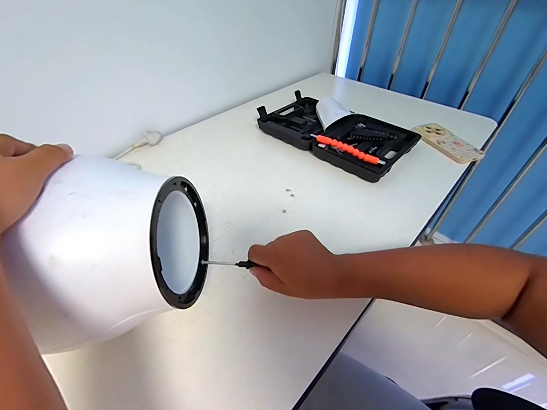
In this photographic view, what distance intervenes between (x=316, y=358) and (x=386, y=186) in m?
0.364

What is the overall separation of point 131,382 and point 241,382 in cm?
12.0

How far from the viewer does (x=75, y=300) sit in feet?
0.682

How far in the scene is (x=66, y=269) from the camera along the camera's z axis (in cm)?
20.1

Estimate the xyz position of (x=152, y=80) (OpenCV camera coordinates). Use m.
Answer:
(-0.506, -0.520, 1.120)

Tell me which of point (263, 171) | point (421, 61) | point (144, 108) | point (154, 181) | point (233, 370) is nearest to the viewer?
point (154, 181)

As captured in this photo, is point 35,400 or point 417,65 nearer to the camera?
point 35,400

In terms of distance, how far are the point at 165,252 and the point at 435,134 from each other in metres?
0.680

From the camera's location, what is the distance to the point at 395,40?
0.945m

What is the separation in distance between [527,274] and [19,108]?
117.9 centimetres

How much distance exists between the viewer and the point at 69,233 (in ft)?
0.678

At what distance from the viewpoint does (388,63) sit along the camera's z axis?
100.1cm

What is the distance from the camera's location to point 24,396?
13.4 centimetres

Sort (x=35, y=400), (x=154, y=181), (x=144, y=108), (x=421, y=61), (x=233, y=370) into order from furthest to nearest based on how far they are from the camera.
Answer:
(x=144, y=108)
(x=421, y=61)
(x=233, y=370)
(x=154, y=181)
(x=35, y=400)

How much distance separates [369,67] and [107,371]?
1.196 metres

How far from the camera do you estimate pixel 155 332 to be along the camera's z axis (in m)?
0.330

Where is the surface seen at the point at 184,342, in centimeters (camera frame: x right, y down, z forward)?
(-10.8, 16.8, 32.8)

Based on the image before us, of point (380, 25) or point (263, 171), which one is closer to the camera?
point (263, 171)

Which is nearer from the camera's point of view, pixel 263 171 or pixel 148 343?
pixel 148 343

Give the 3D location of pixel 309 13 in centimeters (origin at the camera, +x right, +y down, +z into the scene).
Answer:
(14.0, -73.7, 103.1)

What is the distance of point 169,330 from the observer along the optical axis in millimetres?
333

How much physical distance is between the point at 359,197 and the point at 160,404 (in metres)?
0.437

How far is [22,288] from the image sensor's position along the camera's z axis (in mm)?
194
